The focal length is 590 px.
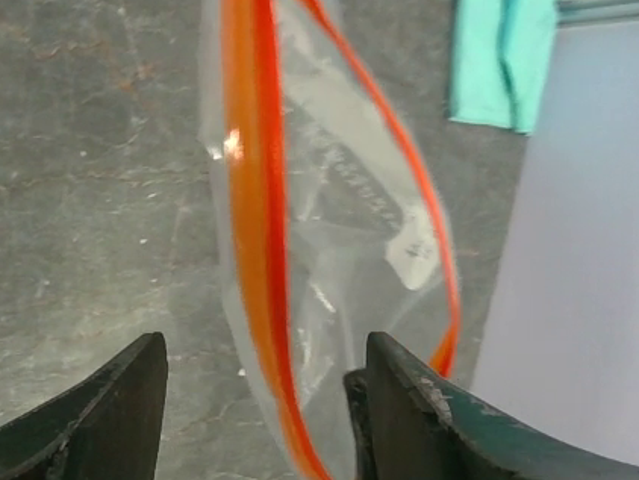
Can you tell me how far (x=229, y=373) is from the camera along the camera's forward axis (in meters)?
0.414

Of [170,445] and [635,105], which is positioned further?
[635,105]

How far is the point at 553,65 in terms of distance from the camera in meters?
0.898

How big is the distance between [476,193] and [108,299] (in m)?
0.511

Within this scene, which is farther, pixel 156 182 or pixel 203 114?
pixel 203 114

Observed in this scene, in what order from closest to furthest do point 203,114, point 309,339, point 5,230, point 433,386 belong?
point 433,386 → point 5,230 → point 203,114 → point 309,339

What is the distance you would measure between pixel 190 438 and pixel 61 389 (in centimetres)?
11.1

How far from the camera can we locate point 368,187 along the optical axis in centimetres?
53.0

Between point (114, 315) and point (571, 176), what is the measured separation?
698mm

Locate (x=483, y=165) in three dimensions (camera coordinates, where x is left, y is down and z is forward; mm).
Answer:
(-196, -88, 732)

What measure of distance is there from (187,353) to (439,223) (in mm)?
361

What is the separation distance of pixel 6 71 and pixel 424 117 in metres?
0.416

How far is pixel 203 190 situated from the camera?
0.376 meters

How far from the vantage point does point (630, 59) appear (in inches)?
33.19

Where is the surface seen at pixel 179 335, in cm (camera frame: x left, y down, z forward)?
(9.0, 6.1, 37.2)

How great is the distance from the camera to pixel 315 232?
18.76 inches

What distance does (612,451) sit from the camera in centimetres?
72.2

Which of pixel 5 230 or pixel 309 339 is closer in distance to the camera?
pixel 5 230

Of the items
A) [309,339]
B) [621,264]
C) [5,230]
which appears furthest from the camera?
[621,264]

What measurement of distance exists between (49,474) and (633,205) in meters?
0.843

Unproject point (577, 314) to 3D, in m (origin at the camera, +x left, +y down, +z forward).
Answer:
(-0.333, 0.097, 0.786)

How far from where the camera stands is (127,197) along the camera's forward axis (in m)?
0.330

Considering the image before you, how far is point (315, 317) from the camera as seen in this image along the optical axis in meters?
0.491
